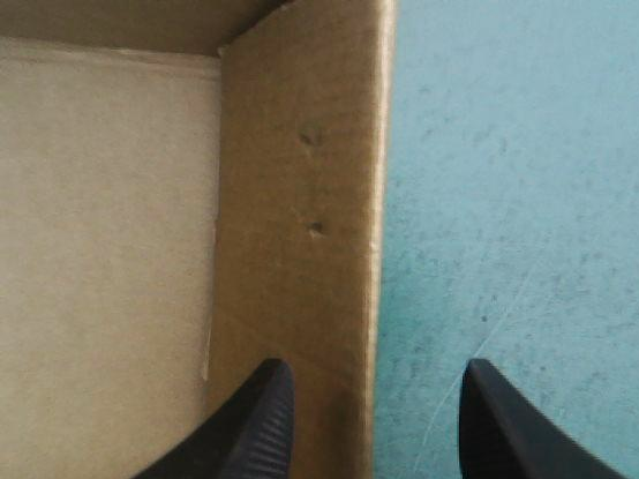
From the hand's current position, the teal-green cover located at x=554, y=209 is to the right.
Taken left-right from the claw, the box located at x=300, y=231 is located two centimetres to the left.
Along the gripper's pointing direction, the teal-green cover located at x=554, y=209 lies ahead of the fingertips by twelve centimetres.
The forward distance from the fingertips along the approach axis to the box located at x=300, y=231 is four centimetres.
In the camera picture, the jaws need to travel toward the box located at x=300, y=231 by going up.
